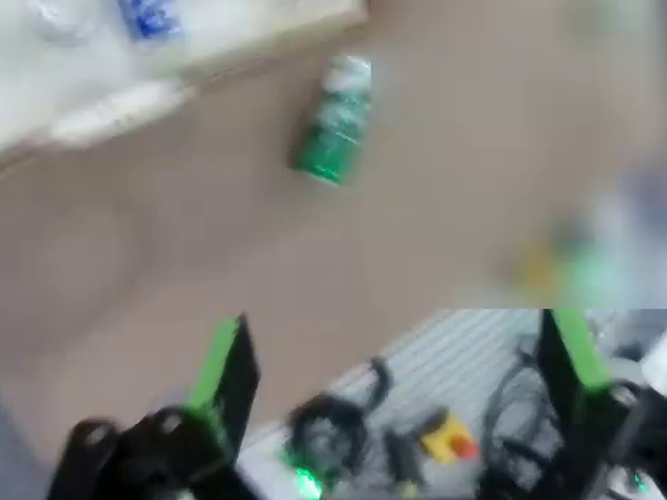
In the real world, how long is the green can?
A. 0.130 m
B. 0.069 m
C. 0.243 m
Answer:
A
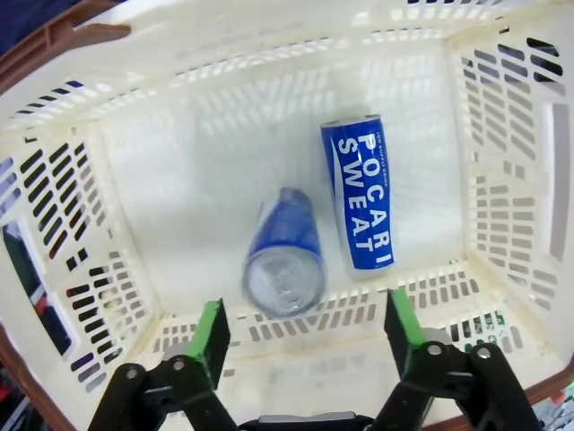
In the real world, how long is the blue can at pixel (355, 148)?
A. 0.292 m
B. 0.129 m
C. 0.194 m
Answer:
B
